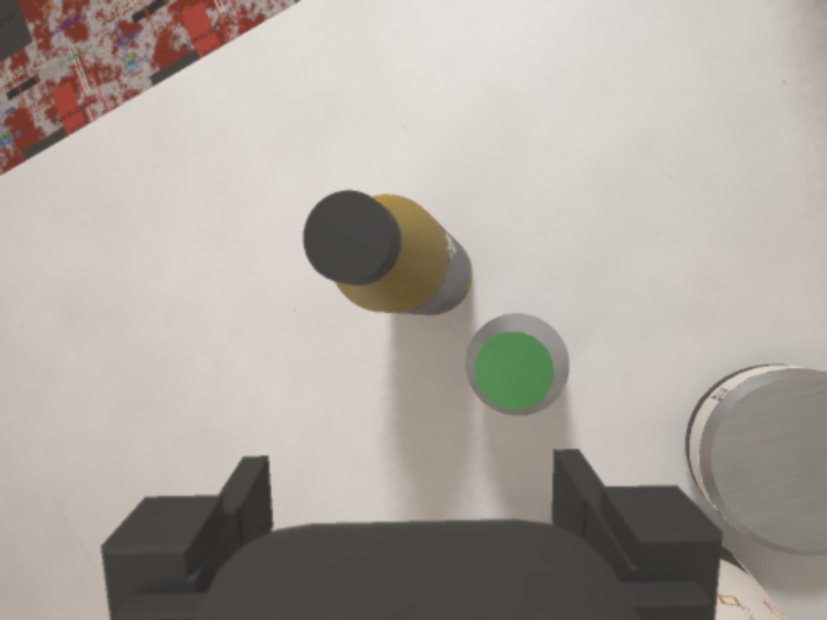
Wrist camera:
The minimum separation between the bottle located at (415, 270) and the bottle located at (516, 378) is 22 mm.
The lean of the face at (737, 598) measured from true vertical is 0 degrees.
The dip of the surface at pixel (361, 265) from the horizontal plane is 0 degrees.
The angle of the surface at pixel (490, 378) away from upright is 90 degrees.
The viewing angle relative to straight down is 12 degrees.
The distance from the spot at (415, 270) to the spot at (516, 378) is 57 mm.
